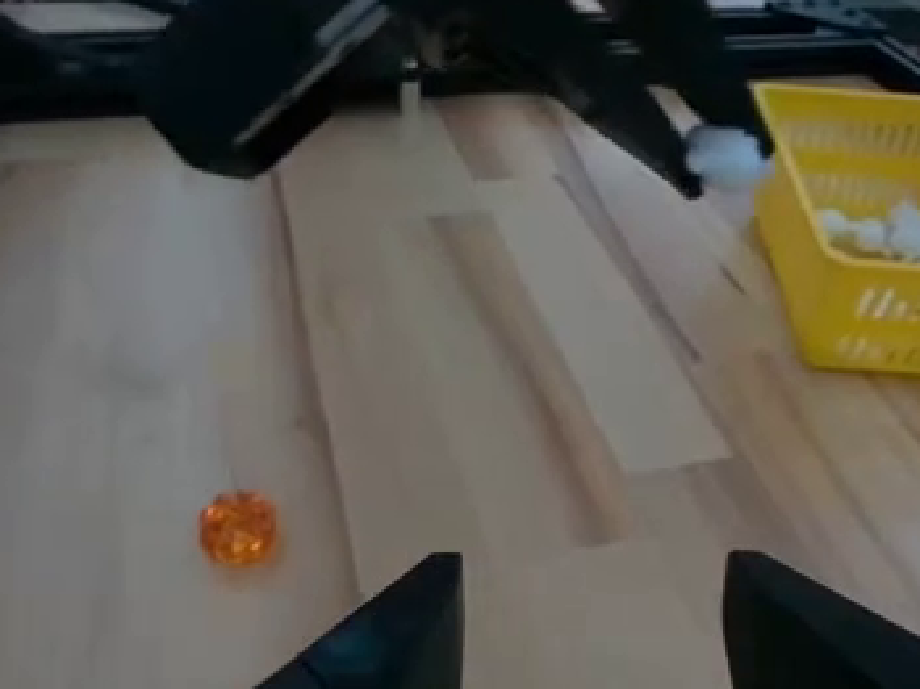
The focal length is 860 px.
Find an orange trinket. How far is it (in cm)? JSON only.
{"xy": [235, 527], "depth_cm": 25.2}
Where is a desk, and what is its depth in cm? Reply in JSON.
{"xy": [6, 335], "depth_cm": 31.8}
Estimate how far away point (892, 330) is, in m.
0.31
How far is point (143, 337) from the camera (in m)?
0.32
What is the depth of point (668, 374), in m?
0.33
